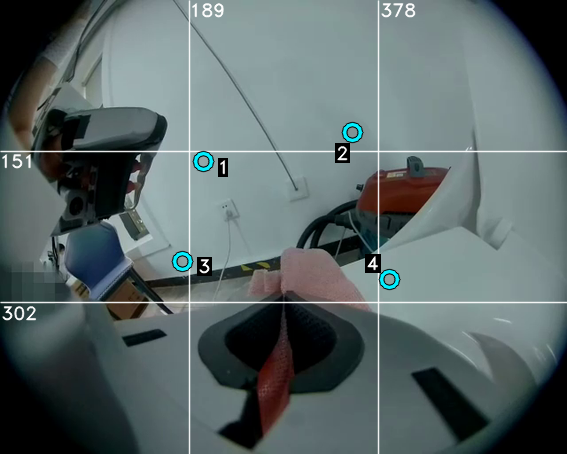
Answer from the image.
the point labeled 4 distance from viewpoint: 4 inches
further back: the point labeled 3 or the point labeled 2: the point labeled 3
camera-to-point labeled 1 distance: 21 inches
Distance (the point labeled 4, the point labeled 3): 42 inches
